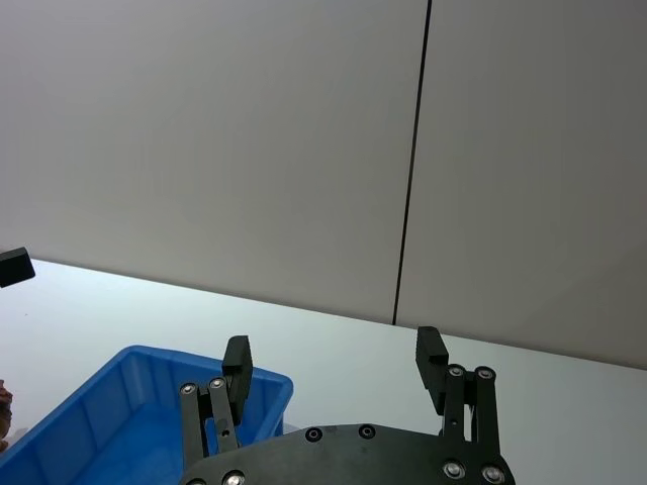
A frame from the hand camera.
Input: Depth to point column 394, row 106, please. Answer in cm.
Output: About 47.0 cm.
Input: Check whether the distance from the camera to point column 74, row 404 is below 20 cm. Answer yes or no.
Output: No.
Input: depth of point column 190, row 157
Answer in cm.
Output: About 57.3 cm.
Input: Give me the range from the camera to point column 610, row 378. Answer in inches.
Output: About 19.0 in.
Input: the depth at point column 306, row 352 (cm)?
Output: About 51.0 cm.
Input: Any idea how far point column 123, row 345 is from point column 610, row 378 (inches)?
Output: About 24.0 in.
